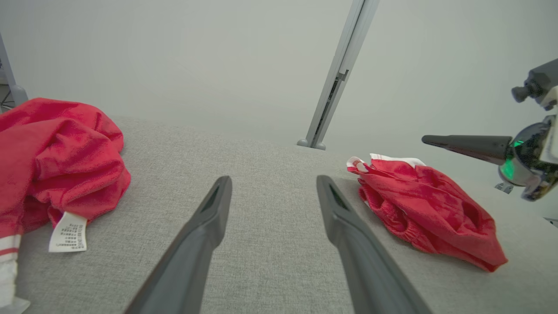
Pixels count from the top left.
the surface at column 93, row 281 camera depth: 15.1 cm
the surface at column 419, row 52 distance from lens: 65.6 cm
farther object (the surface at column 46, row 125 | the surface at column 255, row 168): the surface at column 255, row 168
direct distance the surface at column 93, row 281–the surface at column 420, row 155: 101.5 cm
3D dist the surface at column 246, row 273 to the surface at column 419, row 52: 80.6 cm
